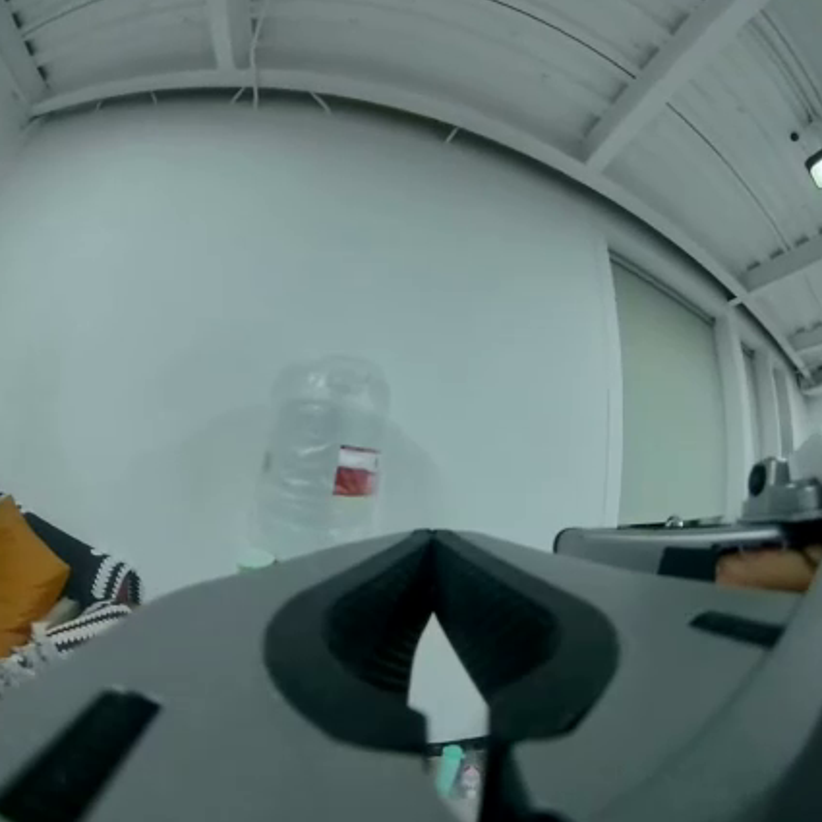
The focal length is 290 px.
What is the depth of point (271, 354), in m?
0.810
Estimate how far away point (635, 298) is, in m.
1.687
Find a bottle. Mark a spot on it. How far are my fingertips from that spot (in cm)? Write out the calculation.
Where the fingertips would meet: at (455, 523), depth ≈ 11.0 cm
Bottle: at (318, 482), depth ≈ 51.6 cm
Ahead = object depth - fingertip depth = 51.6 - 11.0 = 40.6 cm
Right of the fingertips ≈ -22.9 cm
Down from the fingertips ≈ 12.3 cm
Straight-line distance = sqrt(ahead^2 + right^2 + down^2) = sqrt(40.6^2 + (-22.9)^2 + 12.3^2) = 48.2 cm
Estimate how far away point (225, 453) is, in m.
0.712
